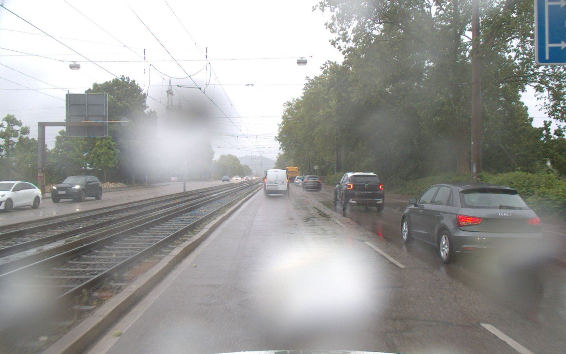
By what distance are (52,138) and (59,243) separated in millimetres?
45710

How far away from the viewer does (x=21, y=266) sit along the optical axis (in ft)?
28.8

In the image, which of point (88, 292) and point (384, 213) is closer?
point (88, 292)

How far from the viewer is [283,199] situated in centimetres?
3117

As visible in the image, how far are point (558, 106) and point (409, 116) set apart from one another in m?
11.3

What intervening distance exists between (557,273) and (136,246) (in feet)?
28.5

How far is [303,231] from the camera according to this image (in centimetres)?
1258

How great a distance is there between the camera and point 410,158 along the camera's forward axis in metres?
33.5

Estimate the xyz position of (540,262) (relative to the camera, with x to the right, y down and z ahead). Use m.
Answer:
(4.25, 1.42, 7.99)

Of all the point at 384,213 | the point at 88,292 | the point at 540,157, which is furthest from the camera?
the point at 540,157

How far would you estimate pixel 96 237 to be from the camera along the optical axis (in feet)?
41.3

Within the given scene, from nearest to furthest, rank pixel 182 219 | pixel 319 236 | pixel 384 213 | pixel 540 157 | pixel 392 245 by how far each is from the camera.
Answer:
pixel 392 245, pixel 319 236, pixel 182 219, pixel 384 213, pixel 540 157

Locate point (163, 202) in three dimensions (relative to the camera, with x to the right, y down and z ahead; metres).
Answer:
(-7.52, 1.63, 28.85)

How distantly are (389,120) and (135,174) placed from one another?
164ft

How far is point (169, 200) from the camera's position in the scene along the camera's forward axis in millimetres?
30630

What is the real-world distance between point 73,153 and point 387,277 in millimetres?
50949

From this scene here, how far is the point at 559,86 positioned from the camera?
1032 inches

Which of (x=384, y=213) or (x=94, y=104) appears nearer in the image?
(x=384, y=213)

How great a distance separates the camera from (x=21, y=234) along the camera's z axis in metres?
13.1

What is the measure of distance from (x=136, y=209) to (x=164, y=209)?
1344 mm

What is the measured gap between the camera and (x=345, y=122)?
39.9m

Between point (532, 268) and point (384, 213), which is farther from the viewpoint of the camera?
point (384, 213)

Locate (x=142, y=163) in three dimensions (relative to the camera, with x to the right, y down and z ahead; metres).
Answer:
(-22.33, -1.59, 73.19)
